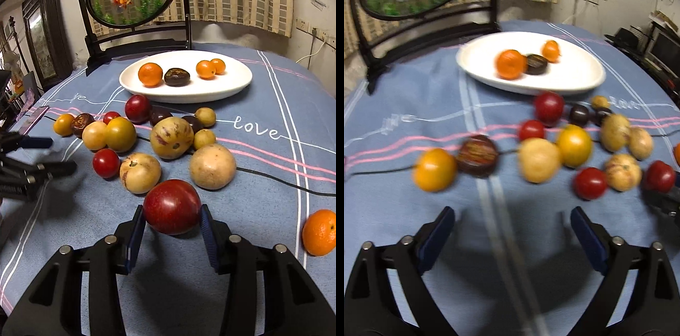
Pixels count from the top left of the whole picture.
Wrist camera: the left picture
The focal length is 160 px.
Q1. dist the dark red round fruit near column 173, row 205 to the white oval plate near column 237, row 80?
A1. 27.0 cm

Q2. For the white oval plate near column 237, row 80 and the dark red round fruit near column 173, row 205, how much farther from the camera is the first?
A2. 14.5 cm

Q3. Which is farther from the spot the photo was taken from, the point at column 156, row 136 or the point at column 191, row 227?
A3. The point at column 156, row 136

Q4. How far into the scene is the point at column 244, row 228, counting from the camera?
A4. 12.0 cm

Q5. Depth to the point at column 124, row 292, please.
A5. 9.8 cm

